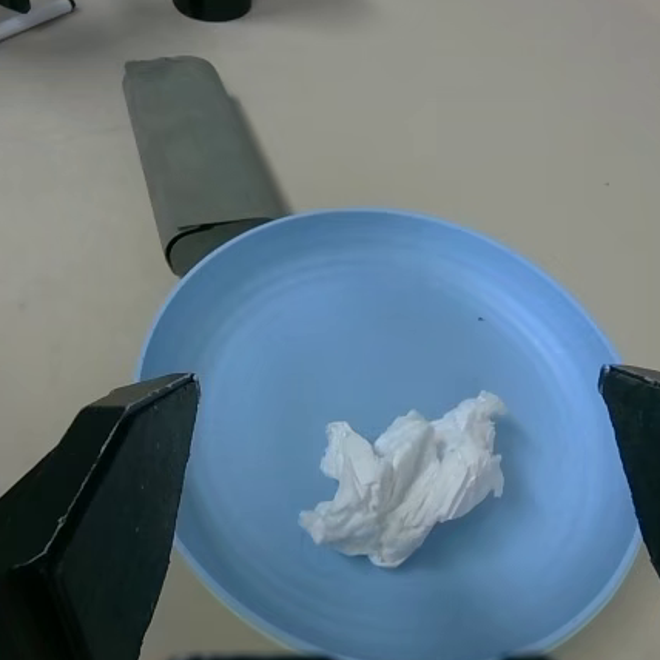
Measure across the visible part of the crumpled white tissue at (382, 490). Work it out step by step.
Actual size: about 6.2 cm
Endpoints: (317, 504), (499, 466)
Size in the image = sqrt((499 - 317)^2 + (504 - 466)^2) = 186 px
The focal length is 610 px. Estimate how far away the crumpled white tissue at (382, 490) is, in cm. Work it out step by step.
Depth = focal length * actual size / size in the image = 610 * 6.2 / 186 = 20.3 cm
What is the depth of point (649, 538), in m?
0.087
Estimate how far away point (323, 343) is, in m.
0.260
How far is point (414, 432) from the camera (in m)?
0.208
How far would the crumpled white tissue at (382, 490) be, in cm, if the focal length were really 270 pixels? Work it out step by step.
Depth = focal length * actual size / size in the image = 270 * 6.2 / 186 = 9.0 cm
